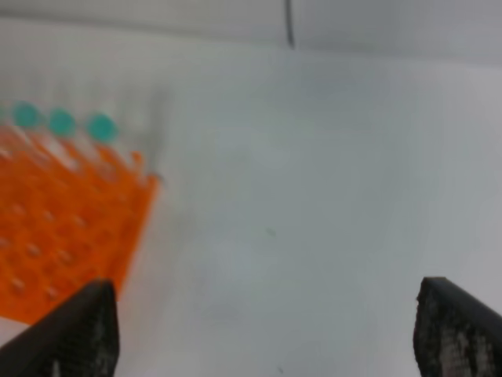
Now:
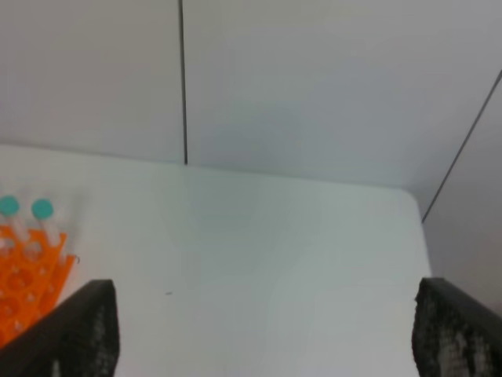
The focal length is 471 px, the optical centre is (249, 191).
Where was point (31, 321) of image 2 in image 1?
[109, 261]
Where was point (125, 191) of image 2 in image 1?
[213, 87]
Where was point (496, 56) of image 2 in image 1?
out of view
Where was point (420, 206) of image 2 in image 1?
out of view
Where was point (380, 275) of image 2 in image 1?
out of view
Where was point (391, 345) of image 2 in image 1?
out of view
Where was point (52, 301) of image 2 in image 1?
[134, 232]
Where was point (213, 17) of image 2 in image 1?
out of view
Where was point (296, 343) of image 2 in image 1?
hidden
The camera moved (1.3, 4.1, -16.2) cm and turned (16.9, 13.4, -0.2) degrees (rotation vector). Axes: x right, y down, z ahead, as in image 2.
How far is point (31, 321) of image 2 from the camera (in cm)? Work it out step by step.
Match in image 1: (109, 261)
Lens distortion: small
Corrected for the turn = (109, 261) rotated by (-16.9, -13.4, 0.2) degrees = (-46, 432)
Disparity in y = 432 − 321 = 111 px
Pixels from centre = 432 − 191 = 241 px
Depth = (focal length × move down − pixels from centre × move ahead) ÷ disparity = (471 × 4.1 − 241 × (-16.2)) ÷ 111 = (1931.1 − (-3904.2)) ÷ 111 = 5835.3 ÷ 111 = 52.6 cm
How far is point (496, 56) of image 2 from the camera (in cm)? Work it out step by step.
Match in image 1: out of view, so can't triangulate
Depth ≈ 56.5 cm
